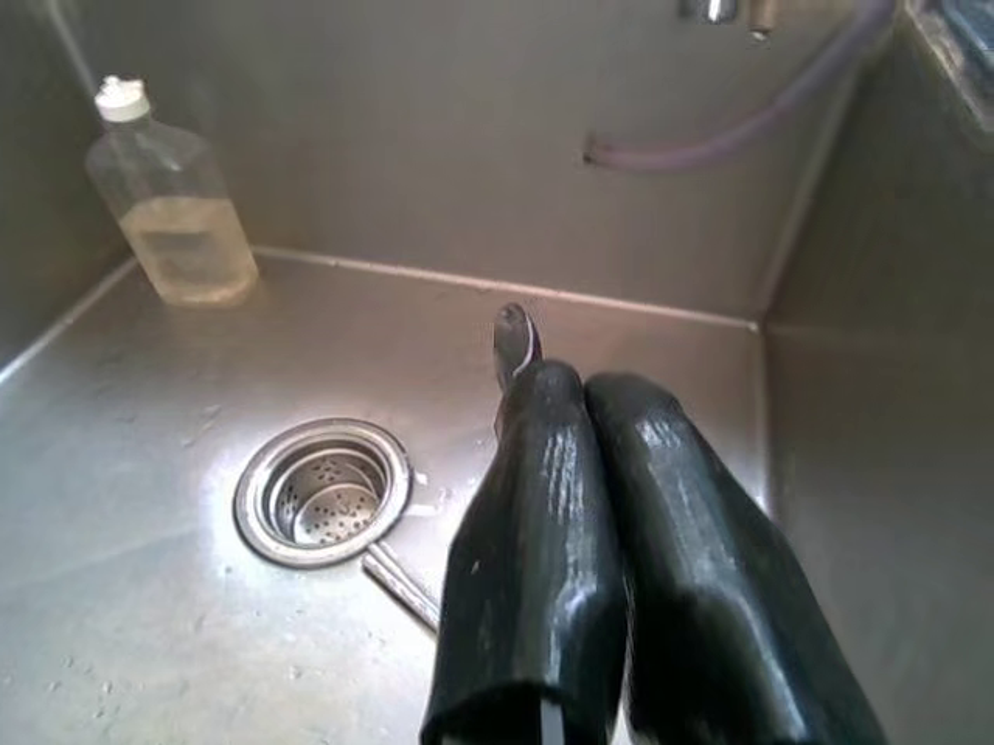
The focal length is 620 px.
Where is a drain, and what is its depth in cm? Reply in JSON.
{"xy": [322, 489], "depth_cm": 38.1}
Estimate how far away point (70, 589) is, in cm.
32.4
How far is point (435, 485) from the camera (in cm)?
37.9
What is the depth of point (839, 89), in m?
0.329
